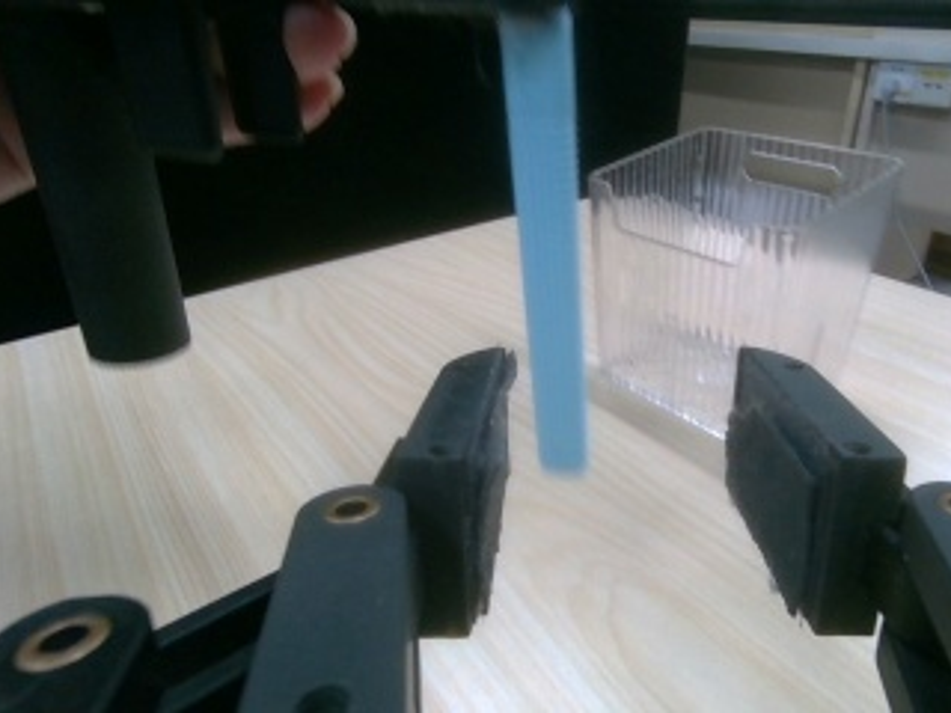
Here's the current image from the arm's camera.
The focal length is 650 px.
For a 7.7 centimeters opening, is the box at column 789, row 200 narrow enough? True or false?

False.

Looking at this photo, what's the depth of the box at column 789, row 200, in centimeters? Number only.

32.6

